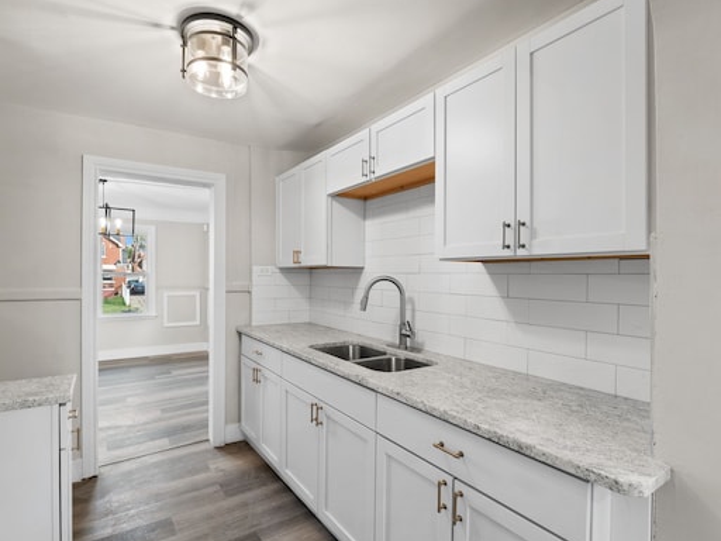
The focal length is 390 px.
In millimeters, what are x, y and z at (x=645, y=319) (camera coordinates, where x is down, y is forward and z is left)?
(168, 1421, -979)

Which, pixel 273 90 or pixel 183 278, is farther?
pixel 183 278

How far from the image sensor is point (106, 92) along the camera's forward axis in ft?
7.26

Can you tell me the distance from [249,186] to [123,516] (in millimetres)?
2359

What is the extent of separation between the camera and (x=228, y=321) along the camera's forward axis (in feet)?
10.1

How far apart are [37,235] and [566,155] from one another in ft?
9.75

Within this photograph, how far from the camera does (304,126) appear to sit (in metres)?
2.79

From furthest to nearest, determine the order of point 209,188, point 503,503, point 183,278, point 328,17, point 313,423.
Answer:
point 183,278 > point 209,188 > point 313,423 > point 328,17 > point 503,503

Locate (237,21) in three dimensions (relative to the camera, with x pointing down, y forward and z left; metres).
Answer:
(-1.04, 1.62, 0.52)

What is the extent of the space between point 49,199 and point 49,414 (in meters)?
1.61

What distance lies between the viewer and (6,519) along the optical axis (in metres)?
1.44

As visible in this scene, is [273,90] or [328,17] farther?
[273,90]

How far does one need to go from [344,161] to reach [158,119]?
133cm

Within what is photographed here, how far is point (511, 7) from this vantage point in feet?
5.21

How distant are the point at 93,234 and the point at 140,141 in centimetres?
74

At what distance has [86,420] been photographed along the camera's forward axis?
254 cm

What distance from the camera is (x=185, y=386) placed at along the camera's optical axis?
4.42 metres

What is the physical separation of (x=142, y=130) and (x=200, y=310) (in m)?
4.04

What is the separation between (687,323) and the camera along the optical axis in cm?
99

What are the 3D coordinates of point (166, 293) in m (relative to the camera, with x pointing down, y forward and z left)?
(0.36, 5.99, 3.04)

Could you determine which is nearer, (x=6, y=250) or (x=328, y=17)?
(x=328, y=17)

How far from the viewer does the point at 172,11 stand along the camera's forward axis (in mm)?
1543

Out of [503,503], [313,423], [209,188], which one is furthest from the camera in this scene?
[209,188]
